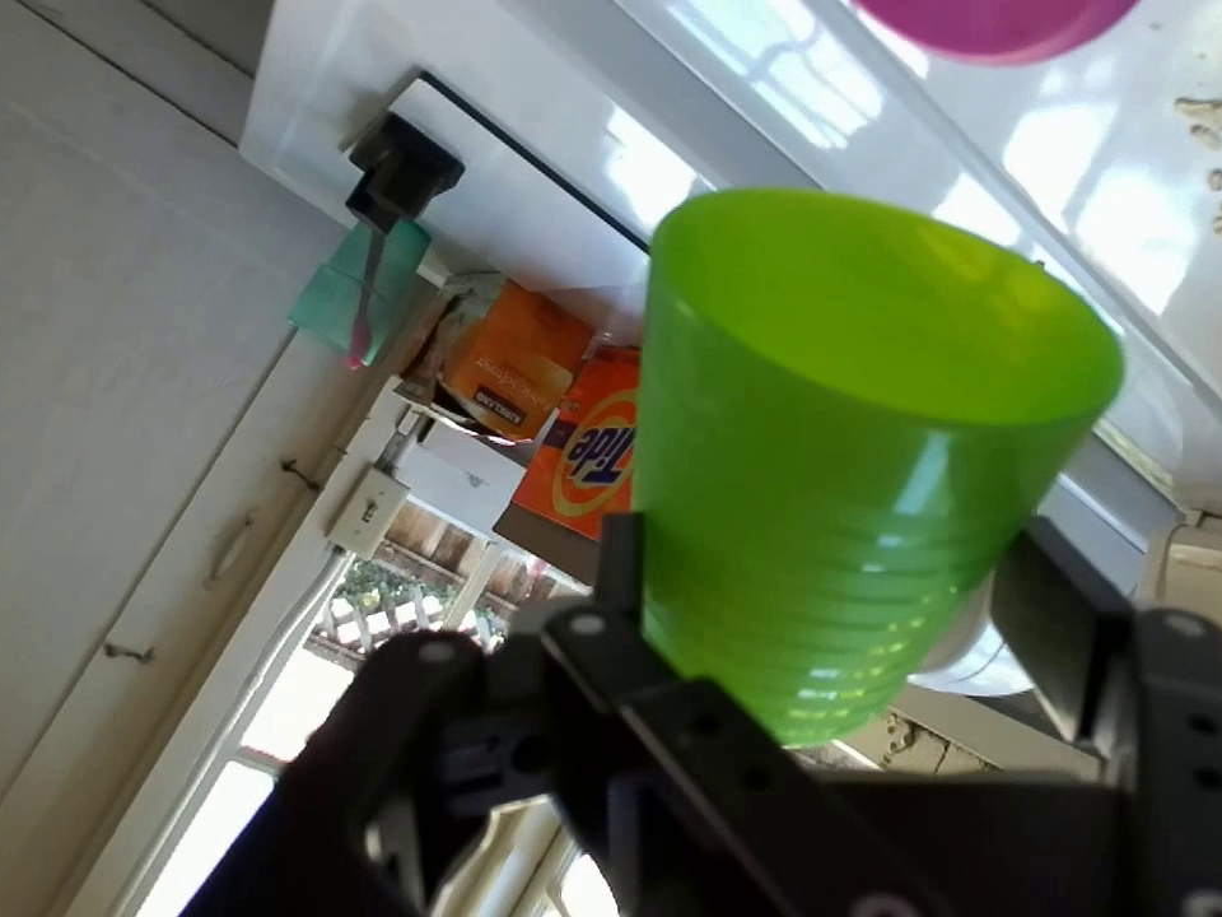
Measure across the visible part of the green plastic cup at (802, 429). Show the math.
True span ≈ 6.5 cm
Edges: (645, 319), (993, 562)
Apparent span = √((993 - 645)² + (562 - 319)²) = 424 px
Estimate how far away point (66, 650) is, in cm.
120.8
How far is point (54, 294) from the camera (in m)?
1.159
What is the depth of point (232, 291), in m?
1.240
